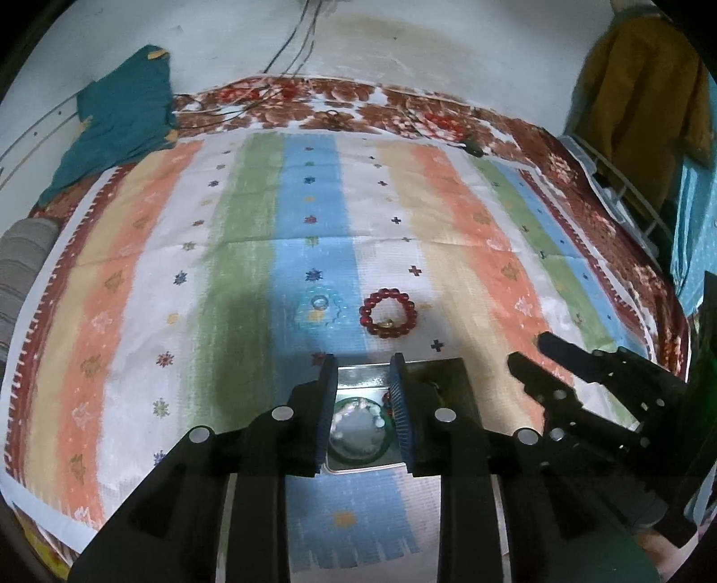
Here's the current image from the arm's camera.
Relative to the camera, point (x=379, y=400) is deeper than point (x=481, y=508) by 9 inches.
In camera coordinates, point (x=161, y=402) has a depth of 9 inches.
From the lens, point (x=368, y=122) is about 27 inches away.
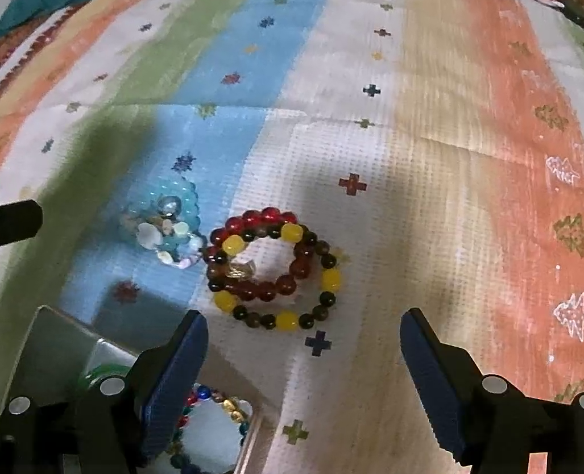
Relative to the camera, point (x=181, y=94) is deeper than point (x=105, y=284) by 3 inches.
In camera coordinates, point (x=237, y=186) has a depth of 10 inches.
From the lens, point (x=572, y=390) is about 6 inches away.
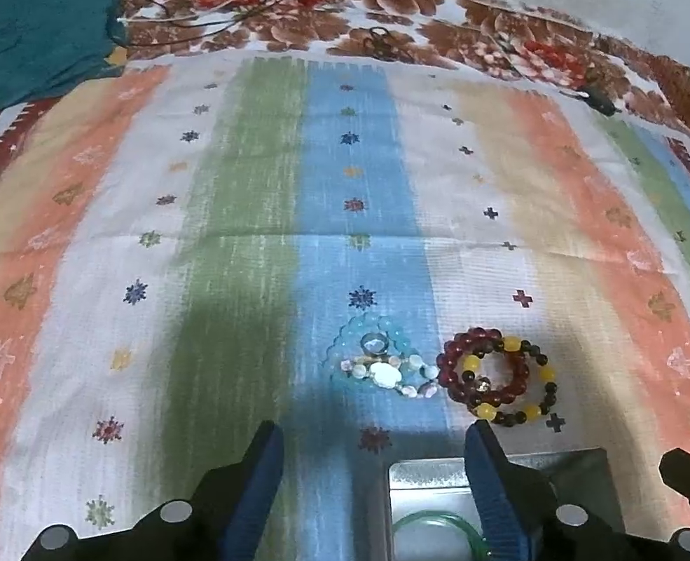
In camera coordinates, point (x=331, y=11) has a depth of 29 inches.
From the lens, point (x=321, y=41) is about 27 inches away.
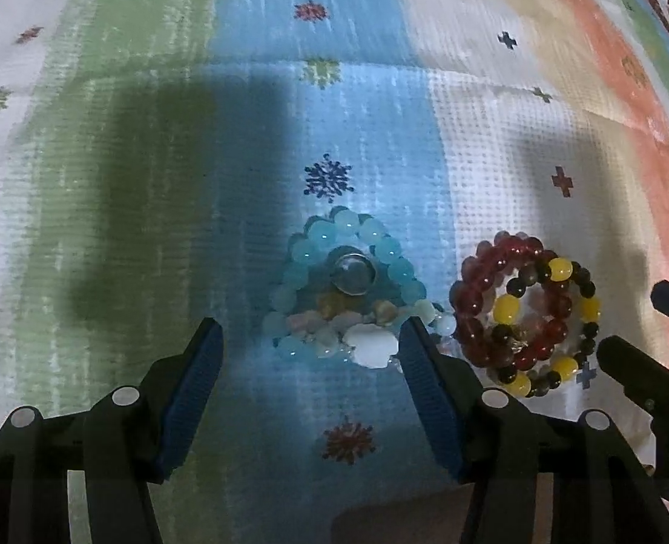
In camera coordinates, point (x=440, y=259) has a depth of 7 inches.
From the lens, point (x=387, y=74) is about 7 inches away.
